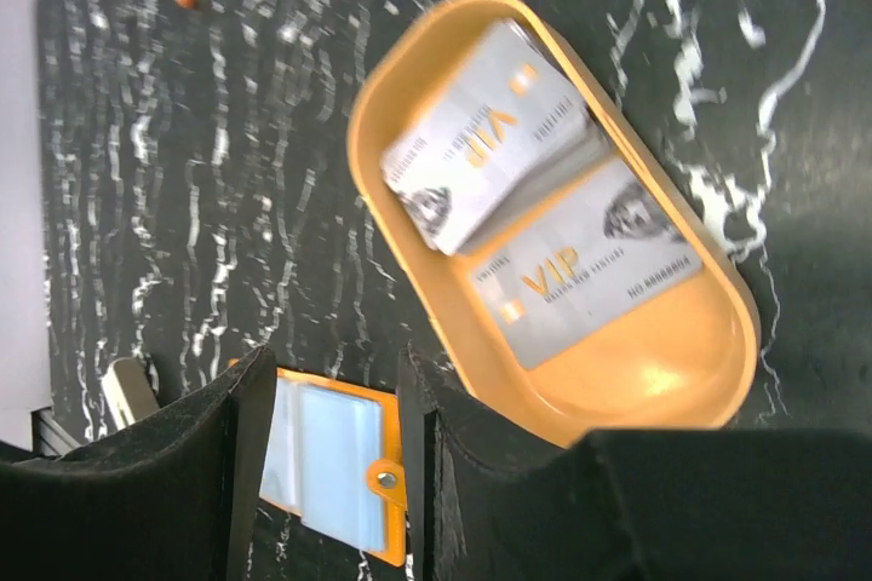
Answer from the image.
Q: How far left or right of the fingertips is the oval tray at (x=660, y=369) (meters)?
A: Right by 0.126 meters
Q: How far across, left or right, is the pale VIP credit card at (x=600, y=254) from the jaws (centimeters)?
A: Right by 10.7 centimeters
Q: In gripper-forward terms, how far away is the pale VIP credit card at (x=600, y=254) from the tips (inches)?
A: 2.7 inches
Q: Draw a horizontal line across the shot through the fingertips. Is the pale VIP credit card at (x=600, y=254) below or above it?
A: Above
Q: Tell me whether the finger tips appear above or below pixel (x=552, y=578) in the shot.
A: Above
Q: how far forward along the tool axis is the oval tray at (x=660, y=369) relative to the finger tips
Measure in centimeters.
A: 2.6 centimeters
